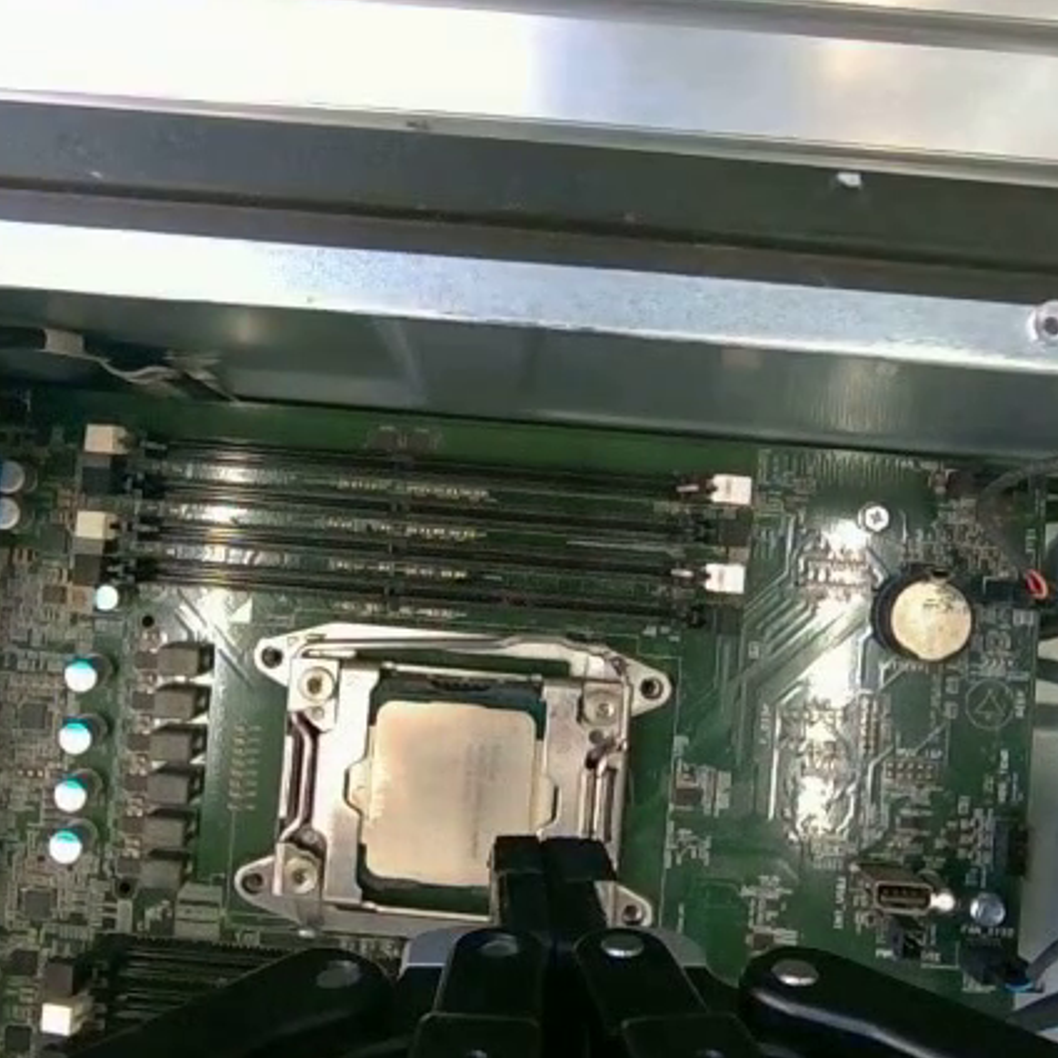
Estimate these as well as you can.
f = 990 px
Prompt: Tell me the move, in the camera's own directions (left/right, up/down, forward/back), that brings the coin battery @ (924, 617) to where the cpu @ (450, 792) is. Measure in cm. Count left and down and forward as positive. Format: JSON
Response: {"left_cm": 11.7, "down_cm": 4.2, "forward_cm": -0.4}

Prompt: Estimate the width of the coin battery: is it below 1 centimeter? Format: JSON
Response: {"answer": false}

